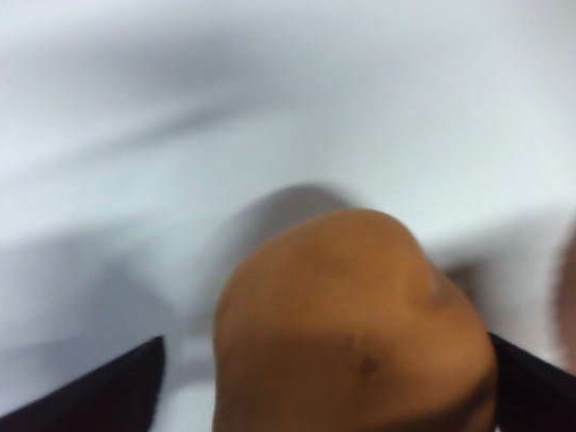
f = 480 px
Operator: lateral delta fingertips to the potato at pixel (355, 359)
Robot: 0.6 cm to the right.
